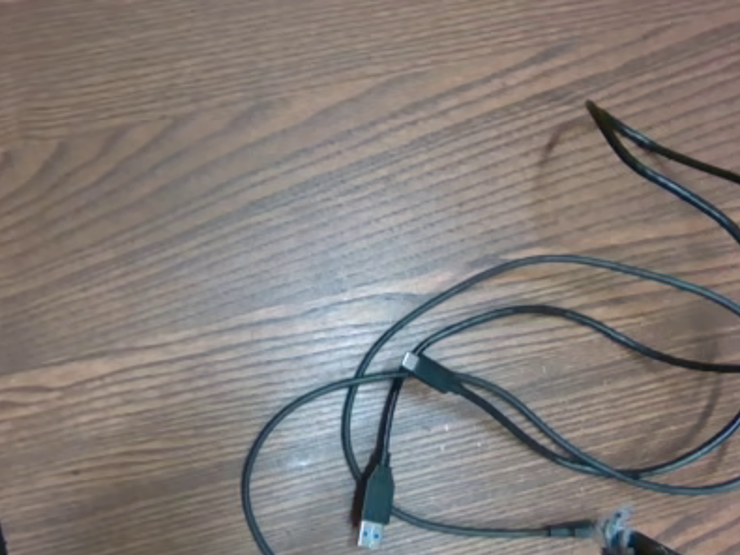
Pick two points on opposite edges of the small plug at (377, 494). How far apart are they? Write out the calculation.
Real size ~ 4.0 cm
Edges: (373, 548), (380, 466)
Size in pixels = sqrt((380 - 373)**2 + (548 - 466)**2) = 82 px
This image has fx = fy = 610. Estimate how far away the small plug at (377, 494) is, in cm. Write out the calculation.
Depth = focal length * real size / size in pixels = 610 * 4.0 / 82 = 29.8 cm
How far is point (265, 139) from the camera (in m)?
0.345
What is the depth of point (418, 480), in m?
0.321
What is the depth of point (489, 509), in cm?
32.2
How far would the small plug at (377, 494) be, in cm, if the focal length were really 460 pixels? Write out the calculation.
Depth = focal length * real size / size in pixels = 460 * 4.0 / 82 = 22.4 cm
